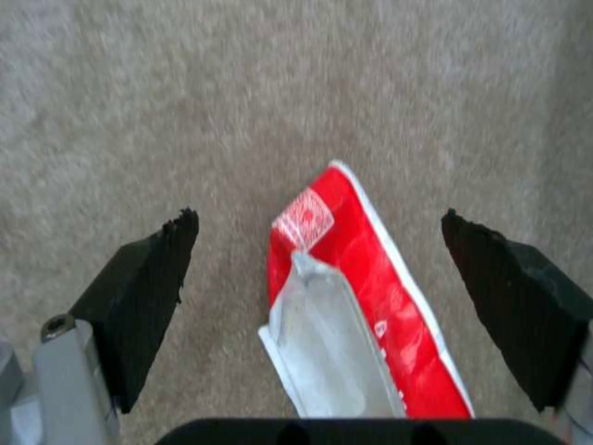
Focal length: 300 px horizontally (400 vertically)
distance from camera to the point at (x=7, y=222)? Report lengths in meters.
Depth: 0.175m.
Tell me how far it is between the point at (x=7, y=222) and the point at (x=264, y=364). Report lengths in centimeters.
Approximately 16.3cm.
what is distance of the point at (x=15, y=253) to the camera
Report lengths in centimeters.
It's 17.3cm away.
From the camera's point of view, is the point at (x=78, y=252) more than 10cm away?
yep
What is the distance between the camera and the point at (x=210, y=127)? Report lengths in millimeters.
Estimated at 201mm.
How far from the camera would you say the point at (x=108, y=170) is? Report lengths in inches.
Maybe 7.3in.
